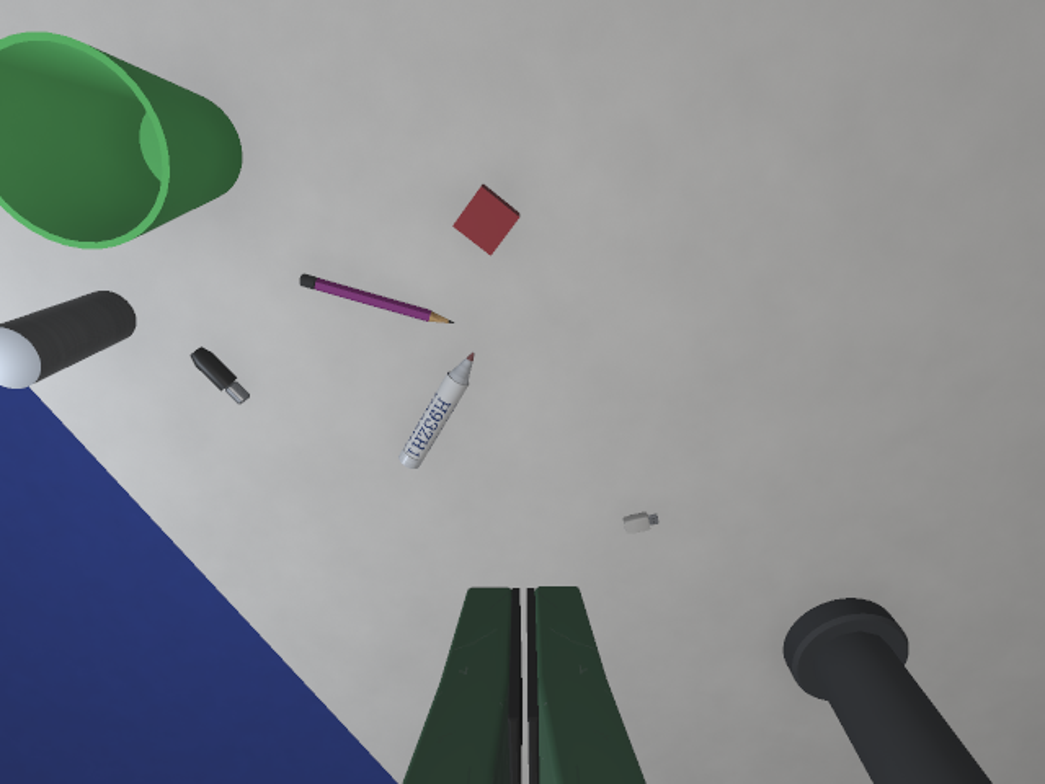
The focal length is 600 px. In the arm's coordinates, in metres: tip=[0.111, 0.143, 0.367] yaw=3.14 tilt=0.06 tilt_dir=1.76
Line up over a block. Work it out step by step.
Block: at (487, 219)
Spot straight below the gripper: (517, 282)
Gap right in the image: about -0.016 m
Gap up in the image: about 0.040 m
Image right, in the arm's axes = (cos(yaw), sin(yaw)) = (cos(3.14), sin(3.14)) = (-1.000, 0.002)
Image up, in the arm's axes = (-sin(yaw), cos(yaw)) = (-0.002, -1.000)
Move = gap right * image right + gap up * image up = -0.016 * (-1.000, 0.002) + 0.040 * (-0.002, -1.000) = (0.016, -0.040) m
Goal = tip + move = (0.111, 0.143) + (0.016, -0.040) = (0.127, 0.103) m
Distance to move = sqrt(0.016^2 + (-0.040)^2) = 0.043 m
Lined up to begin with (within 0.02 m)? 0.043 >= 0.02, so no
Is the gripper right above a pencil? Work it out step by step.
Pencil: at (371, 299)
Spot straight below the gripper: (517, 282)
Gap right in the image: about -0.090 m
Gap up in the image: about -0.007 m
Image right, in the arm's axes = (cos(yaw), sin(yaw)) = (cos(3.14), sin(3.14)) = (-1.000, 0.002)
Image up, in the arm's axes = (-sin(yaw), cos(yaw)) = (-0.002, -1.000)
Move = gap right * image right + gap up * image up = -0.090 * (-1.000, 0.002) + (-0.007) * (-0.002, -1.000) = (0.090, 0.007) m
Goal = tip + move = (0.111, 0.143) + (0.090, 0.007) = (0.201, 0.150) m
Distance to move = sqrt(0.090^2 + 0.007^2) = 0.090 m
Lined up (within 0.02 m)? 0.090 >= 0.02, so no
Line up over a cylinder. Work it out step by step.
Cylinder: at (62, 337)
Spot straight below the gripper: (517, 282)
Gap right in the image: about -0.241 m
Gap up in the image: about -0.011 m
Image right, in the arm's axes = (cos(yaw), sin(yaw)) = (cos(3.14), sin(3.14)) = (-1.000, 0.002)
Image up, in the arm's axes = (-sin(yaw), cos(yaw)) = (-0.002, -1.000)
Move = gap right * image right + gap up * image up = -0.241 * (-1.000, 0.002) + (-0.011) * (-0.002, -1.000) = (0.241, 0.011) m
Goal = tip + move = (0.111, 0.143) + (0.241, 0.011) = (0.352, 0.154) m
Distance to move = sqrt(0.241^2 + 0.011^2) = 0.241 m
Lined up to begin with (within 0.02 m)? 0.241 >= 0.02, so no
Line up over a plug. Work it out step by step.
Plug: at (639, 521)
Spot straight below the gripper: (517, 282)
Gap right in the image: about 0.083 m
Gap up in the image: about -0.172 m
Image right, in the arm's axes = (cos(yaw), sin(yaw)) = (cos(3.14), sin(3.14)) = (-1.000, 0.002)
Image up, in the arm's axes = (-sin(yaw), cos(yaw)) = (-0.002, -1.000)
Move = gap right * image right + gap up * image up = 0.083 * (-1.000, 0.002) + (-0.172) * (-0.002, -1.000) = (-0.083, 0.172) m
Goal = tip + move = (0.111, 0.143) + (-0.083, 0.172) = (0.028, 0.315) m
Distance to move = sqrt((-0.083)^2 + 0.172^2) = 0.191 m
Lined up to begin with (within 0.02 m)? 0.191 >= 0.02, so no
